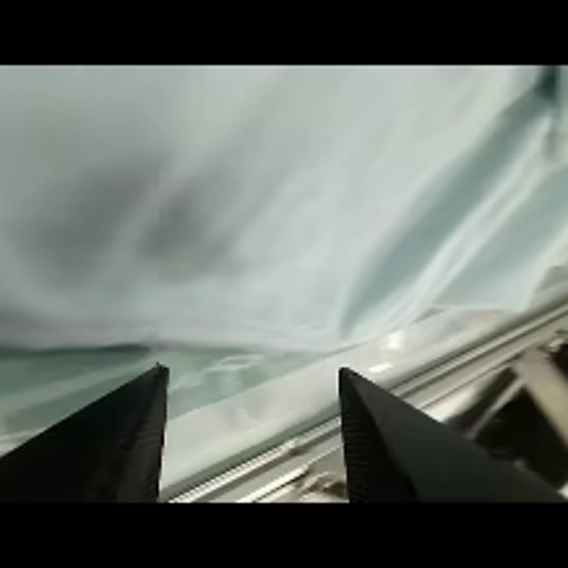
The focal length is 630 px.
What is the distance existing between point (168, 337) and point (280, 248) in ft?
0.128

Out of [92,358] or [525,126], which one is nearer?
[92,358]

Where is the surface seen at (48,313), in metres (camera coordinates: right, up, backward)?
(-0.051, -0.007, -0.134)

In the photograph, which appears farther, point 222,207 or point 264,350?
point 264,350

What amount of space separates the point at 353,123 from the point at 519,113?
78 mm

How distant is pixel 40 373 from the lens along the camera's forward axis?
0.146m

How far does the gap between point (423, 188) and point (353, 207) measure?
0.101ft

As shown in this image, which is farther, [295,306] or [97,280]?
[295,306]

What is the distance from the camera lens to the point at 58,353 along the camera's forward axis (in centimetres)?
14.5

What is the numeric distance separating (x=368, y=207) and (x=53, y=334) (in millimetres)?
96

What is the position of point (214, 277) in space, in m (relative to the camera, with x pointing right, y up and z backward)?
(-0.018, 0.002, -0.162)

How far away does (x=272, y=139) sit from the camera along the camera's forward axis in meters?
0.142

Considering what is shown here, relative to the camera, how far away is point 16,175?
109 mm

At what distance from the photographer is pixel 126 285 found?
0.472 feet

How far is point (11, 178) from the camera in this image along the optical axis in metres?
0.108

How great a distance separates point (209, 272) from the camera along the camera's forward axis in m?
0.160

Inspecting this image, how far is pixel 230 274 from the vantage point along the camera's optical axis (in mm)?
166

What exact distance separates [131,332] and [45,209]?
48mm

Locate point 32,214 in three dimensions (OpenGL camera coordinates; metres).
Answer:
(-0.047, 0.013, -0.116)

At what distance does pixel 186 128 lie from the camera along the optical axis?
4.91 inches

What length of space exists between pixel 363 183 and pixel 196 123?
0.064 metres
